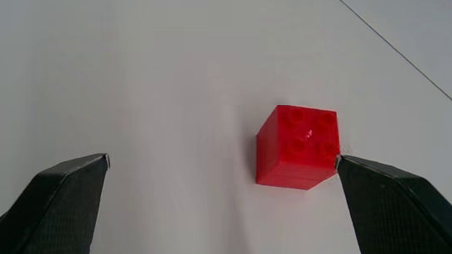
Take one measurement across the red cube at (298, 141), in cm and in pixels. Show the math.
Real span: about 4.2 cm
Edges: (293, 188), (302, 107)
Apparent span = sqrt((302 - 293)^2 + (188 - 107)^2) = 81 px
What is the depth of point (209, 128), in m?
0.187
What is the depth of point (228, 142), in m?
0.185
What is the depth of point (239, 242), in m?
0.160
